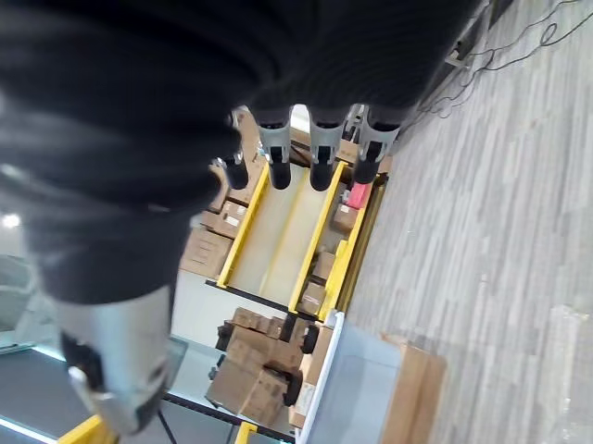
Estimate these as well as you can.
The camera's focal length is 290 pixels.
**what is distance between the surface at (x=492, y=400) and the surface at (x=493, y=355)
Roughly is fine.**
Roughly 0.13m.

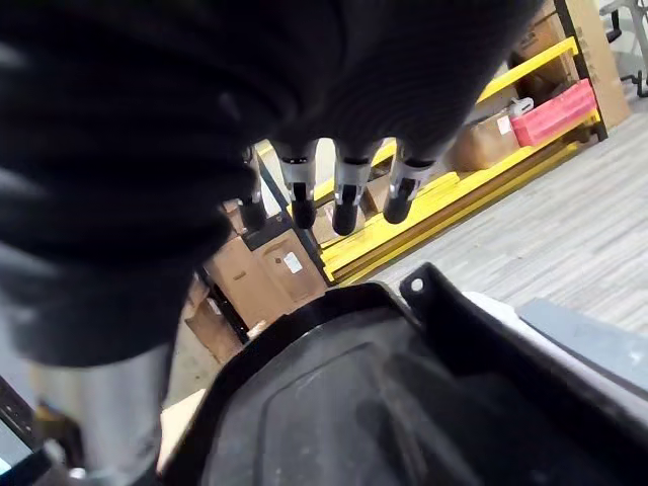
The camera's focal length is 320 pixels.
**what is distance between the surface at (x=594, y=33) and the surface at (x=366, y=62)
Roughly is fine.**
Roughly 2.21m.

